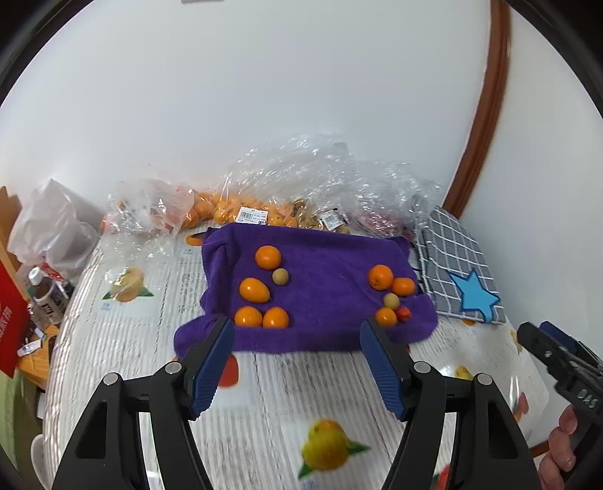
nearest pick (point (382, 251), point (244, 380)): Point (244, 380).
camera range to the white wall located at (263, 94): 381mm.
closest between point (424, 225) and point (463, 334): Point (463, 334).
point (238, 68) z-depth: 329mm.
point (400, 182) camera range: 424mm.
